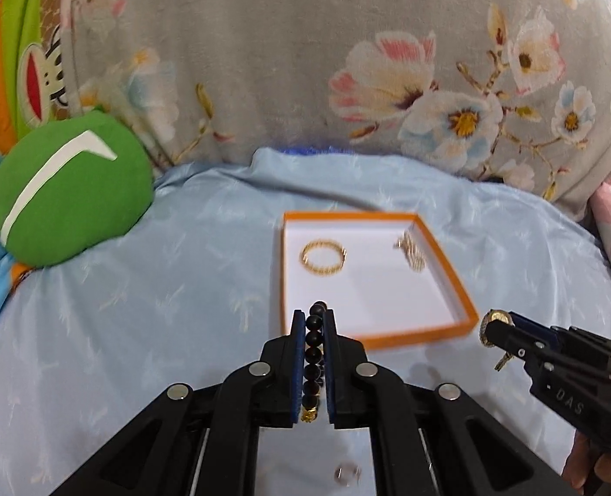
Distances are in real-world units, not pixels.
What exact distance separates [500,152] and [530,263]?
0.863ft

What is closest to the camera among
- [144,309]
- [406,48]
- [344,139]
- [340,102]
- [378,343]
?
[378,343]

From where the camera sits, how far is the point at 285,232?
0.356 meters

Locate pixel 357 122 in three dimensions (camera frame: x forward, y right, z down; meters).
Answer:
(0.434, 0.092, -0.223)

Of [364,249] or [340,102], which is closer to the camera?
[364,249]

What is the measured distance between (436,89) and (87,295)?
624mm

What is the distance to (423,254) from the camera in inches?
14.03

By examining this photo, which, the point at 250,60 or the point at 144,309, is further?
the point at 250,60

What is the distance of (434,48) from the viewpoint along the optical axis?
11.98 inches

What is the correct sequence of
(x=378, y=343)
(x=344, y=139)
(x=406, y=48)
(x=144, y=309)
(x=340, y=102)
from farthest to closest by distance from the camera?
(x=344, y=139) > (x=340, y=102) > (x=406, y=48) > (x=144, y=309) > (x=378, y=343)

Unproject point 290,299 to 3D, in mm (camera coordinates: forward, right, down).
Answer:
(294, -17, 57)

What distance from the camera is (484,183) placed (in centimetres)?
48.9

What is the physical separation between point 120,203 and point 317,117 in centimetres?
37.5

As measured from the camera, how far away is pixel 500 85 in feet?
1.055

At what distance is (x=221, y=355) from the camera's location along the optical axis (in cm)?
23.3

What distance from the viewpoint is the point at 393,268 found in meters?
0.338

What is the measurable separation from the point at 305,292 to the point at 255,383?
23.8 centimetres

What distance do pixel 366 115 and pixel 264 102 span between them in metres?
0.178

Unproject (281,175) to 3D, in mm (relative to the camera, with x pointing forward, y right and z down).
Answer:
(427, -40, -118)

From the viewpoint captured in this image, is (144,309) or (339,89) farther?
(339,89)

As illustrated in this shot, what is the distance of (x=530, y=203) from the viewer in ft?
1.487

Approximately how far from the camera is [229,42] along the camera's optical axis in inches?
12.53

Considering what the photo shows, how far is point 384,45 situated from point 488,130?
0.271 meters
